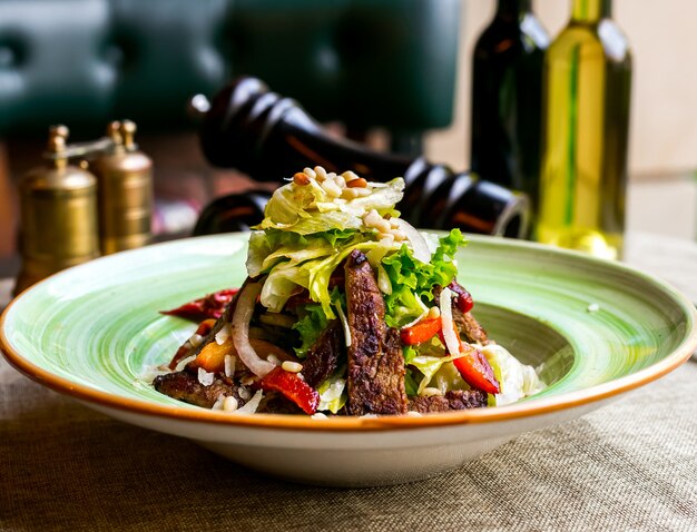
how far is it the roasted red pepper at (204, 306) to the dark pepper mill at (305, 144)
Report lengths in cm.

About 26 cm.

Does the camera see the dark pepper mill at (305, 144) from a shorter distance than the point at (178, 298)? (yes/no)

No.

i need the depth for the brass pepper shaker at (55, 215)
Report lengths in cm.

About 79 cm.

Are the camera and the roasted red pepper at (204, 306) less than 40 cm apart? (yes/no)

No.

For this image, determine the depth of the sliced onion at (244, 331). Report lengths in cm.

About 57 cm.

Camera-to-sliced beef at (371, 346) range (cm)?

About 55 cm.

